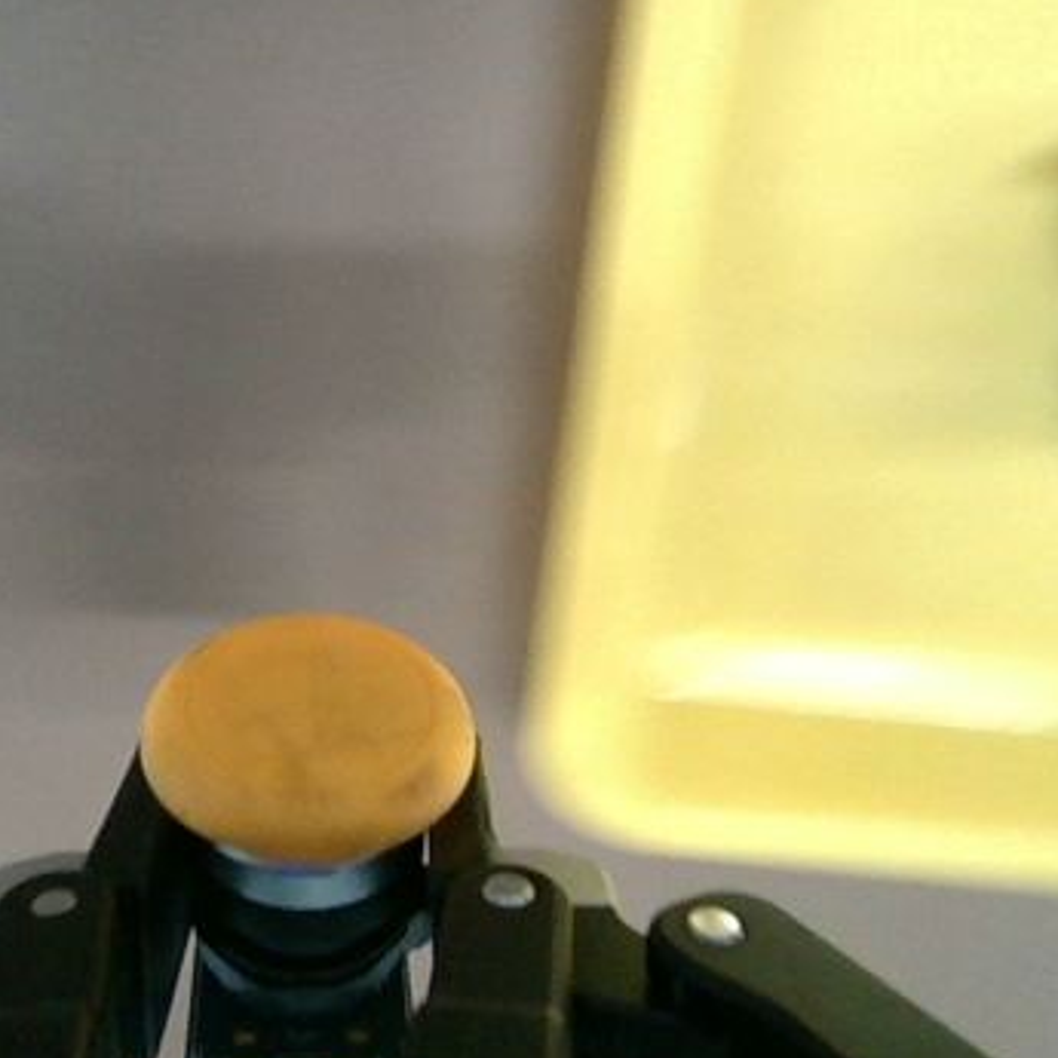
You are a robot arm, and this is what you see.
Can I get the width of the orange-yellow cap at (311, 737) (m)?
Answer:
About 0.037m.
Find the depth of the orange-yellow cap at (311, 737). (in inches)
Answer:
About 5.1in from the camera.
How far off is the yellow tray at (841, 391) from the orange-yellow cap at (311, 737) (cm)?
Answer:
My estimate is 15.2cm.
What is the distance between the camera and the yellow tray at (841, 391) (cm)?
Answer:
Around 23.9cm.
